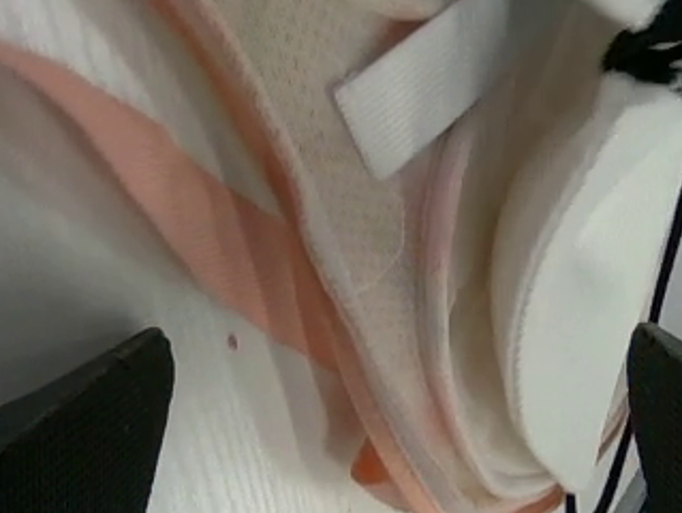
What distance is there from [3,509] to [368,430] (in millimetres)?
102

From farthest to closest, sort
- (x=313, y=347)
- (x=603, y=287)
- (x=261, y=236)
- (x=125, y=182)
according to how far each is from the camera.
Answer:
(x=603, y=287) → (x=313, y=347) → (x=261, y=236) → (x=125, y=182)

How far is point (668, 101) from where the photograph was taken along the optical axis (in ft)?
0.575

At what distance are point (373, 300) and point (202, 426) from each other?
4.2 centimetres

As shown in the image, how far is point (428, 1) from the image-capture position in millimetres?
172

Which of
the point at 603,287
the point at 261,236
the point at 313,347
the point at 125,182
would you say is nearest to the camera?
the point at 125,182

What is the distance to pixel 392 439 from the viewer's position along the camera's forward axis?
185 mm

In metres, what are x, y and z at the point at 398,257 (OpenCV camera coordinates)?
(0.013, 0.000, 0.181)

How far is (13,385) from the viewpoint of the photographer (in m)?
0.133

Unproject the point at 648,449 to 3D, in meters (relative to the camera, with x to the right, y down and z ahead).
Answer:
(0.050, 0.031, 0.132)

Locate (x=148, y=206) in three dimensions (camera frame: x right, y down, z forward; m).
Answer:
(-0.033, -0.009, 0.145)

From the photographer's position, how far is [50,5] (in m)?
0.127

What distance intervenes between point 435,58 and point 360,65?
0.75 inches

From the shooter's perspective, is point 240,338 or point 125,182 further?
point 240,338

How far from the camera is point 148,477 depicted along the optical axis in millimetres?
141

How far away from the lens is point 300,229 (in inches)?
6.48

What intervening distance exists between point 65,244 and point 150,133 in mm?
23

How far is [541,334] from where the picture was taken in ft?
0.635

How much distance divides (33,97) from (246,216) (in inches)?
1.90

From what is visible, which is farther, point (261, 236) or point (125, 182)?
point (261, 236)

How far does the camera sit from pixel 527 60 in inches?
7.75

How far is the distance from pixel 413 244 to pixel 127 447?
0.261 ft

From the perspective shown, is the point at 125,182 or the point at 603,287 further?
the point at 603,287
